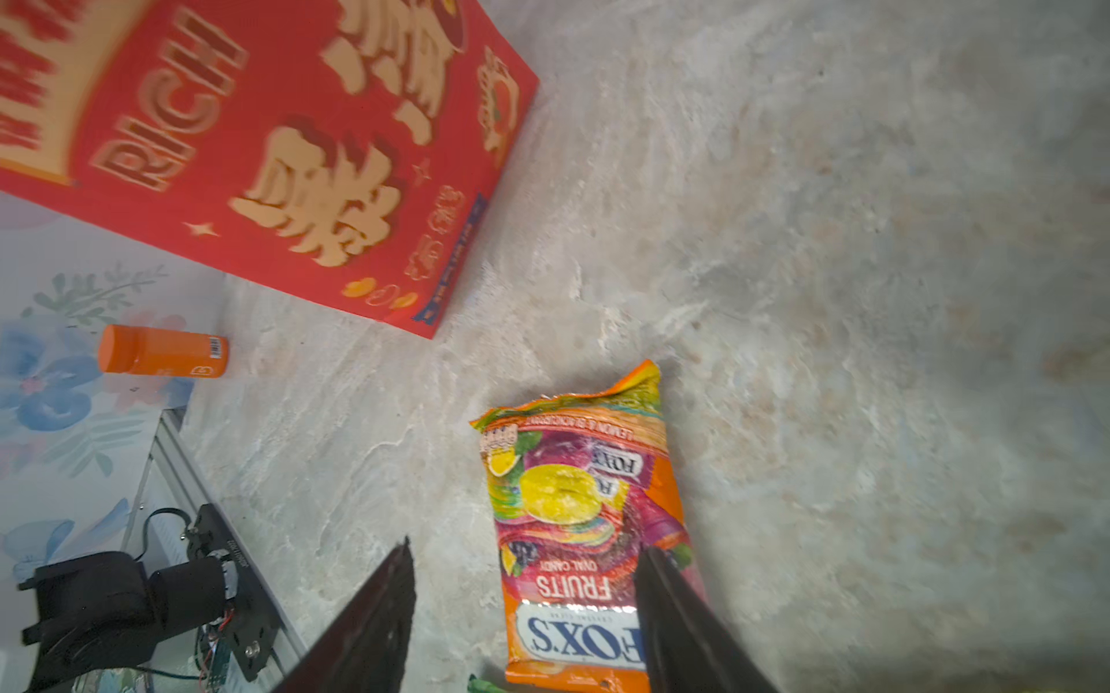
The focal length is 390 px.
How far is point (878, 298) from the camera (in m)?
0.181
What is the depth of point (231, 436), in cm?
48.1
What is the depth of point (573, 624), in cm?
21.3
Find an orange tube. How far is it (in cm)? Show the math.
Location: (136, 350)
Edges: (161, 375), (164, 330)
Apparent span = sqrt((164 - 161)^2 + (375 - 330)^2) = 45 px
Physical span ≈ 5.0 cm
Depth = focal length * physical span / apparent span = 390 * 5.0 / 45 = 43.3 cm
